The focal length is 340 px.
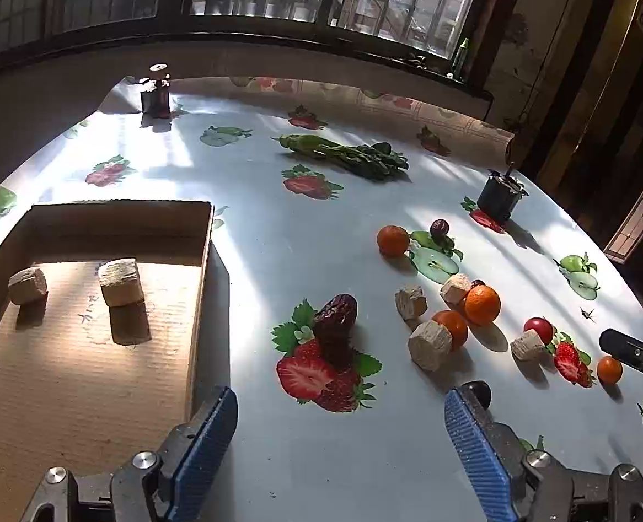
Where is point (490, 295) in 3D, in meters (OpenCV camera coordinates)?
(0.149, 0.028, 0.273)

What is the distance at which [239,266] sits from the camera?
0.932 ft

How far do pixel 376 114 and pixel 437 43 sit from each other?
932 millimetres

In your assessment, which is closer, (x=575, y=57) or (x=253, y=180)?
(x=253, y=180)

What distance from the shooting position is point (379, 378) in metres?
0.23

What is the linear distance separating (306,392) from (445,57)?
1.51 metres

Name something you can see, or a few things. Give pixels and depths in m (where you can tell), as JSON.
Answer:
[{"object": "small bottle", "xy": [156, 92], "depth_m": 0.521}, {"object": "cardboard box", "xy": [197, 280]}, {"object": "dark red date", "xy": [337, 313], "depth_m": 0.232}, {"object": "dark can", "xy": [499, 198], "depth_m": 0.452}]

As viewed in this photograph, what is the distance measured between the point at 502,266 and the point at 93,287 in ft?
1.41

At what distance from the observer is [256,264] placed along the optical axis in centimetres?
28.9

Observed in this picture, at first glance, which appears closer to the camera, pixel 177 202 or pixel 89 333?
pixel 89 333

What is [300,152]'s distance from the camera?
48.2 cm

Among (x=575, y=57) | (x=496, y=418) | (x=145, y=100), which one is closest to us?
(x=496, y=418)

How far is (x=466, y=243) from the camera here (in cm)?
39.2

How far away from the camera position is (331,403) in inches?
8.07

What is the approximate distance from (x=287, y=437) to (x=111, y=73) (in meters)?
1.45

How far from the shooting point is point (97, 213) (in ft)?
0.87

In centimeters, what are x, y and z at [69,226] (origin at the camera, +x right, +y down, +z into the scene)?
(-24.5, -4.1, 26.3)

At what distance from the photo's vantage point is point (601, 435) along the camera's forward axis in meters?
0.20
